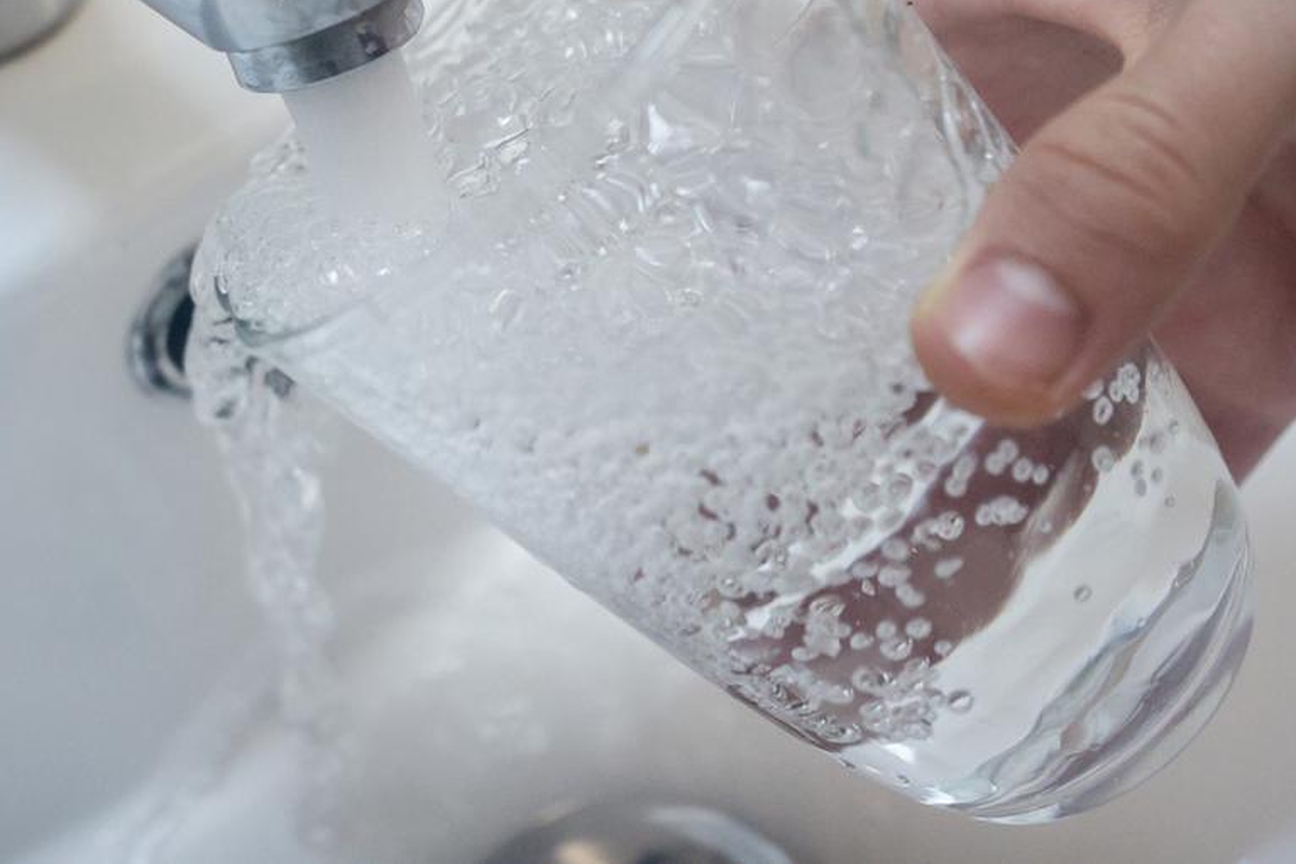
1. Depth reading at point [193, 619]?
20.3 inches
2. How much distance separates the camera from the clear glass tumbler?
13.8 inches
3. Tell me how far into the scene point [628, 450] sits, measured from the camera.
14.1 inches
